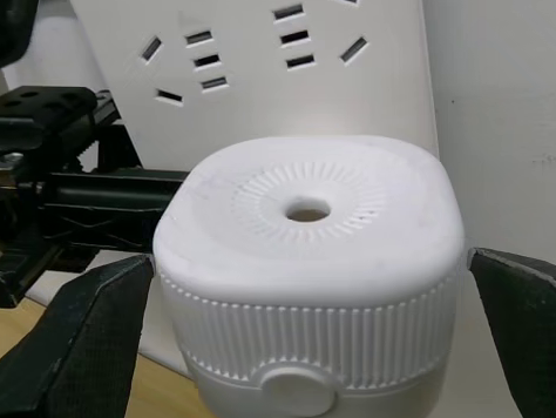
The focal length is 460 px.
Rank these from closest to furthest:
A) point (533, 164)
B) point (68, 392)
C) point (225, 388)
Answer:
point (68, 392), point (225, 388), point (533, 164)

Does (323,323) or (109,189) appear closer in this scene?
(323,323)

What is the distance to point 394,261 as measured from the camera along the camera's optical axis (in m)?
0.074

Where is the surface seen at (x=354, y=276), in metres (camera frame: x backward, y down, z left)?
(-0.071, 0.011, -0.012)

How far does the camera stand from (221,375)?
3.38 inches

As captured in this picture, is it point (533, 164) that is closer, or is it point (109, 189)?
point (109, 189)

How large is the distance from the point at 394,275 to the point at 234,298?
2.6cm

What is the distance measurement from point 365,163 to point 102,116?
102 mm

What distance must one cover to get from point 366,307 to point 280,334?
0.048 ft

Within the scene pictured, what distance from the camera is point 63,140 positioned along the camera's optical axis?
14.8cm

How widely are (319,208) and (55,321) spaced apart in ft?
0.171

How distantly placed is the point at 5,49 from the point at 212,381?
11.5 centimetres

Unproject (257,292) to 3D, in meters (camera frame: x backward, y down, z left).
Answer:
(-0.074, 0.013, 0.003)

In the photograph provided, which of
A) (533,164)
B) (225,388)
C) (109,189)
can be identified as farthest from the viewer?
(533,164)

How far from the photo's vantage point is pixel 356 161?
104mm

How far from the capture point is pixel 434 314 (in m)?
0.078

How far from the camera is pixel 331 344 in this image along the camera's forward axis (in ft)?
0.240

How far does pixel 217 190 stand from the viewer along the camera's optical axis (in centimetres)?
9.9

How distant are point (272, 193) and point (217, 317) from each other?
1.17 inches

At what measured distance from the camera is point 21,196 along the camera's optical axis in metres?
0.139

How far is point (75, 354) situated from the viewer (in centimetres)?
6.5

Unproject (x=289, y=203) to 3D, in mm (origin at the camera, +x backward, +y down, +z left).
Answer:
(-94, -1, -2)

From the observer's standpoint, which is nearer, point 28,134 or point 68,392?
point 68,392
